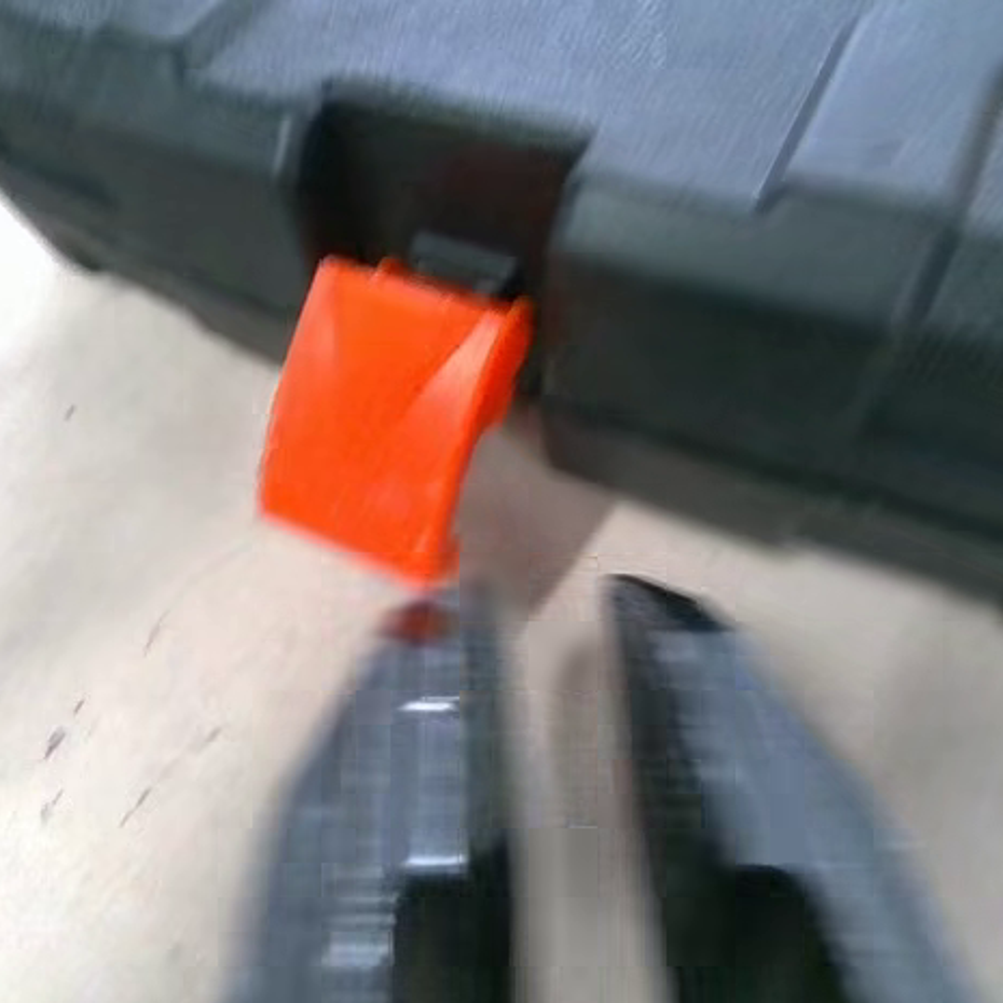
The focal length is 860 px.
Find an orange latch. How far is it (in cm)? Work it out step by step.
Position in the image: (400, 372)
Edges: (343, 543), (430, 281)
Apparent size = √((430 − 343)² + (543 − 281)²) = 276 px
Actual size ≈ 3.2 cm
Depth = focal length × actual size ÷ apparent size = 860 × 3.2 ÷ 276 = 10.0 cm
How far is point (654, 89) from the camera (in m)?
0.091
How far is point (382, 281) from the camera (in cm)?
9.7
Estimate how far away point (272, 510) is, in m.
0.106
